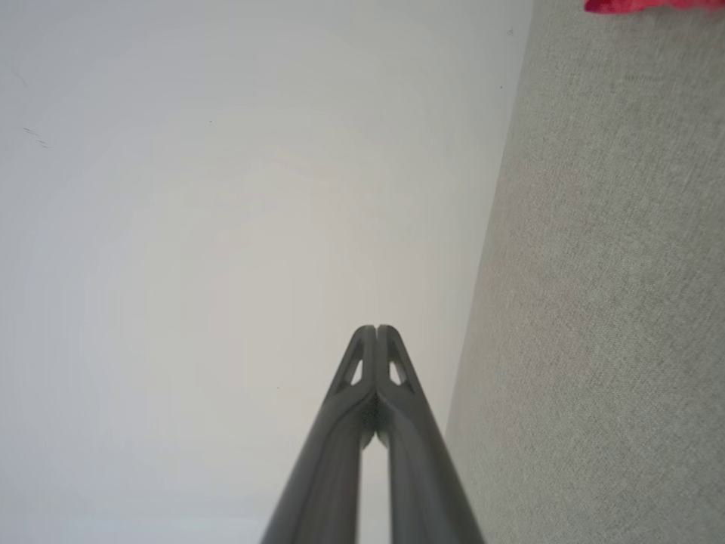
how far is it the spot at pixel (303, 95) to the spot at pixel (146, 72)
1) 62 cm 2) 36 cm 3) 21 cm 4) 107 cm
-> 3
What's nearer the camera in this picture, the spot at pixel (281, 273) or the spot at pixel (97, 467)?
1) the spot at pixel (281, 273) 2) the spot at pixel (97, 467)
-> 1
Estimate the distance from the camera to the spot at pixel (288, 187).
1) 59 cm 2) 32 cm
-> 1
